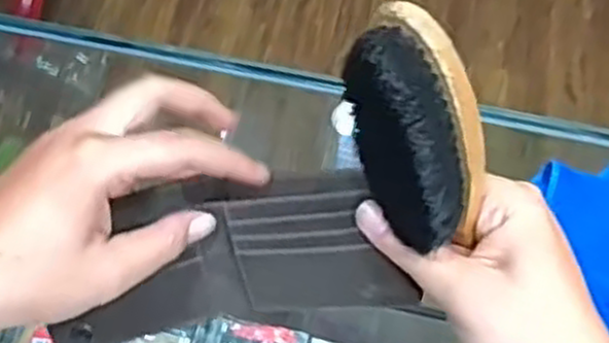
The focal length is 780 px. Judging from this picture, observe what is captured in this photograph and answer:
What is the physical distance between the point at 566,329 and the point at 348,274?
0.117 m

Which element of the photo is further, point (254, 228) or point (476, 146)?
point (254, 228)

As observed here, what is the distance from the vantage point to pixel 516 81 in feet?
7.767

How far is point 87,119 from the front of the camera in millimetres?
385

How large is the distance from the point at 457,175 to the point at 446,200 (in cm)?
1.3

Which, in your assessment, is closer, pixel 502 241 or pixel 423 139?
pixel 423 139

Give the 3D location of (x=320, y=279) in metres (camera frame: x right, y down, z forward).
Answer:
(0.009, 0.062, 0.454)

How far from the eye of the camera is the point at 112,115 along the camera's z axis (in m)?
0.394

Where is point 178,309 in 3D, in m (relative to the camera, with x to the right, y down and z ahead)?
(-0.076, 0.084, 0.471)

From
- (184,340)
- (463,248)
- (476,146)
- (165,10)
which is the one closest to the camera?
(476,146)

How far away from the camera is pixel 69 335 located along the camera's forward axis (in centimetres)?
45.5

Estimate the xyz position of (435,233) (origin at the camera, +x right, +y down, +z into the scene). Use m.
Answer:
(0.060, 0.029, 0.369)

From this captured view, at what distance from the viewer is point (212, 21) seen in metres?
2.351

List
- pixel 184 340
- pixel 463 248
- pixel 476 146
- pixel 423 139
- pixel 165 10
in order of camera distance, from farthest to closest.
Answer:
pixel 165 10 > pixel 184 340 > pixel 463 248 > pixel 476 146 > pixel 423 139

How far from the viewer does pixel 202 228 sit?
1.405ft

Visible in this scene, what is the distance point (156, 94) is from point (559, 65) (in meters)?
2.190

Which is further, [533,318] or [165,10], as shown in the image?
[165,10]

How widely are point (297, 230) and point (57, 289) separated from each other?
0.135m

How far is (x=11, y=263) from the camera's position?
1.174ft

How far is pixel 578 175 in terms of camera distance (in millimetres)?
571

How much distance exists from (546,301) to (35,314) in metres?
0.250

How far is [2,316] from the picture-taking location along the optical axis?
35.8 cm

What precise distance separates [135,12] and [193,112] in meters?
2.048
